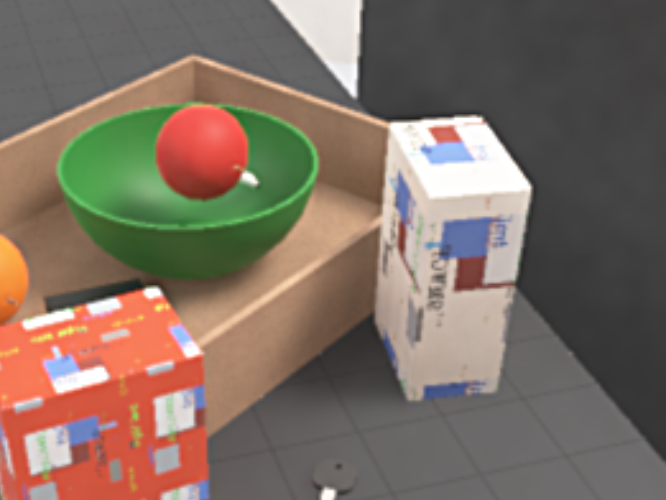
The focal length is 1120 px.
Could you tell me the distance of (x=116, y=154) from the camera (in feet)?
3.009

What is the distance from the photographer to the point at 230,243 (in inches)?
31.13

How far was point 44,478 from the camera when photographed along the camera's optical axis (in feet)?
1.671

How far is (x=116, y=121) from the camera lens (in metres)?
0.912

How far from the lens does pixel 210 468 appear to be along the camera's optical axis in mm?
689

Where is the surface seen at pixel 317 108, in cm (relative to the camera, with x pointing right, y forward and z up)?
(-1.4, 96.0, 11.8)

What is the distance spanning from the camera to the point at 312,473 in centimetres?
69.0

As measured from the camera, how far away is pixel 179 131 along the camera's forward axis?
0.831 meters

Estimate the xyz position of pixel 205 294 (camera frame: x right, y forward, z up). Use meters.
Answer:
(-0.096, 0.842, -0.033)

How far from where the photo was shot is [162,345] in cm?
52.1

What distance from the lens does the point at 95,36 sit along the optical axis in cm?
126.1

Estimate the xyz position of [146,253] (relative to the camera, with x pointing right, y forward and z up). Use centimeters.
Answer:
(-13.2, 79.2, -0.2)
